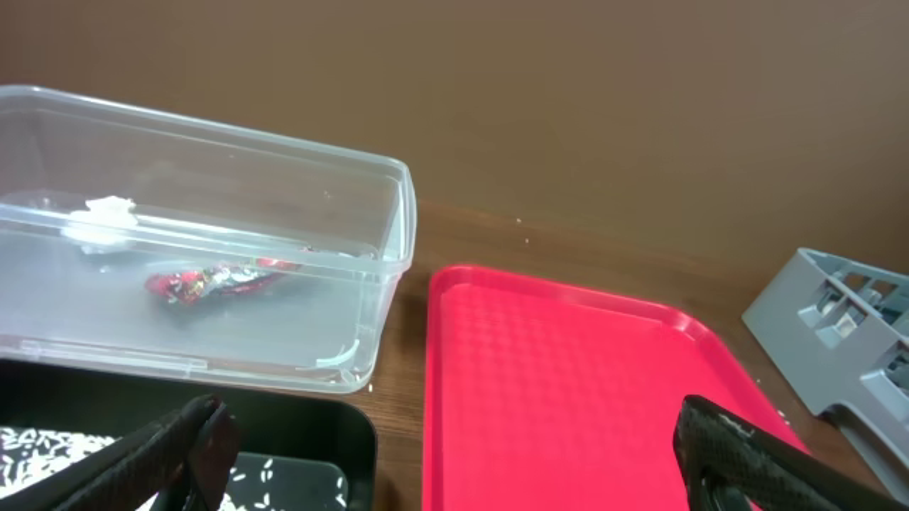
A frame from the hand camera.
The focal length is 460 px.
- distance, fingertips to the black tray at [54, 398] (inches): 9.6
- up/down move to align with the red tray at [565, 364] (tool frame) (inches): down 7.1
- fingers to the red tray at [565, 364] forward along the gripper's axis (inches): 9.5
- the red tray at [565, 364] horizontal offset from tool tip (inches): right 3.7
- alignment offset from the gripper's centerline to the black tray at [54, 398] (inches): left 7.9; down 3.7
